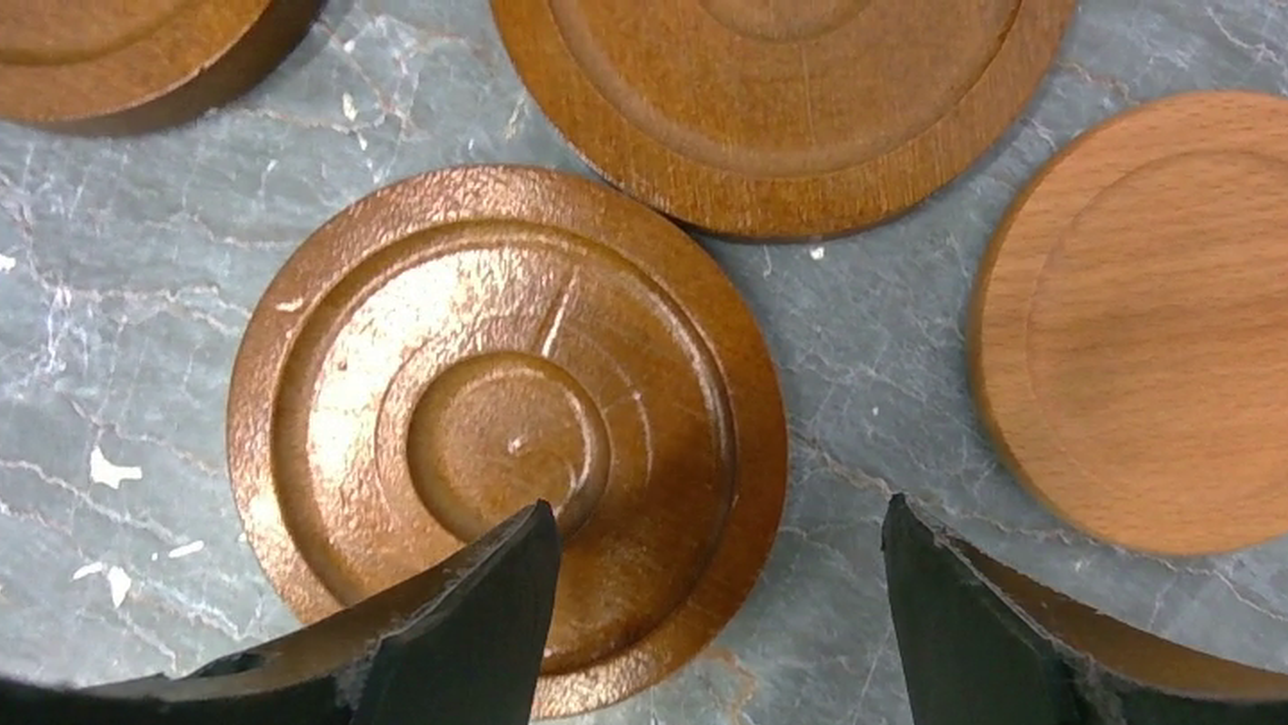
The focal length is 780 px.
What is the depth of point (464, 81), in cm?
15.1
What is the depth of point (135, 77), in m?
0.140
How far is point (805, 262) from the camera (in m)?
0.156
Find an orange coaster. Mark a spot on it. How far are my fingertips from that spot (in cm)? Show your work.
Where the fingertips would meet: pixel (719, 519), depth: about 15.0 cm
Orange coaster: pixel (1203, 317), depth: about 15.0 cm
Ahead = object depth - fingertip depth = 15.0 - 15.0 = 0.0 cm
Right of the fingertips: about 9.5 cm
Down from the fingertips: about -3.9 cm
Total distance = sqrt(ahead^2 + right^2 + down^2) = sqrt(0.0^2 + 9.5^2 + (-3.9)^2) = 10.3 cm
